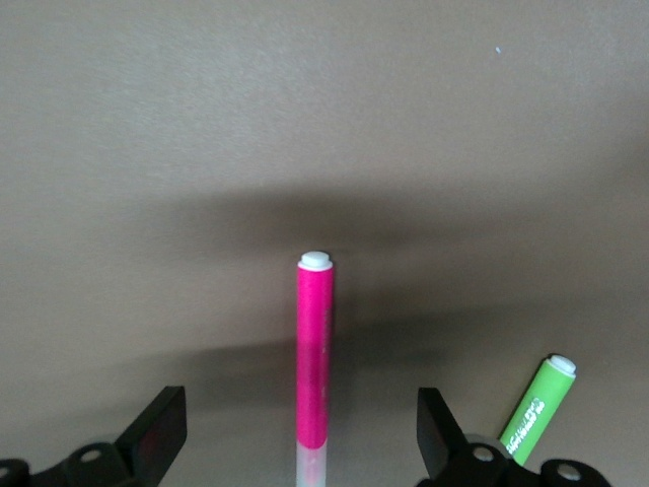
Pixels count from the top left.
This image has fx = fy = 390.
At what distance from the camera does the surface at (x=599, y=295) appear?
(a) 9.7 cm
(b) 19.5 cm
(c) 39.3 cm
(d) 4.8 cm
b
Say which is more distant from the camera: the surface at (x=51, y=73) or the surface at (x=530, y=254).
(a) the surface at (x=530, y=254)
(b) the surface at (x=51, y=73)
a
What distance separates the surface at (x=185, y=163) from the surface at (x=530, y=254)?
(a) 73.7 cm
(b) 34.4 cm
(c) 16.0 cm
c
How far into the scene is the surface at (x=512, y=358), counting from the camera?
(a) 35.0 cm
(b) 11.5 cm
(c) 20.1 cm
c
Say the depth of the surface at (x=405, y=49).
(a) 46.6 cm
(b) 15.3 cm
(c) 26.7 cm
b
For the log: distance between the surface at (x=51, y=73) and the surface at (x=405, y=49)?
(a) 7.6 cm
(b) 13.2 cm
b
Determine the distance from the surface at (x=15, y=343) to the surface at (x=512, y=358).
(a) 45.3 cm
(b) 12.0 cm
(c) 23.3 cm
c
Camera-to-surface at (x=185, y=163) range?
(a) 30.0 cm
(b) 15.6 cm
b
